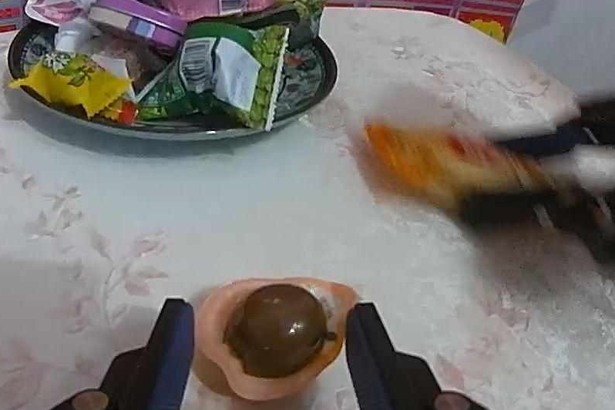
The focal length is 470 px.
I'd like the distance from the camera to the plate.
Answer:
24.3 centimeters
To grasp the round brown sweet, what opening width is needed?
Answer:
2.6 centimeters
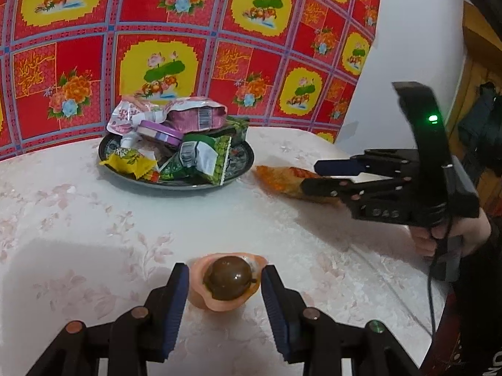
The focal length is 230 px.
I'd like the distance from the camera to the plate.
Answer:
24.7 centimeters
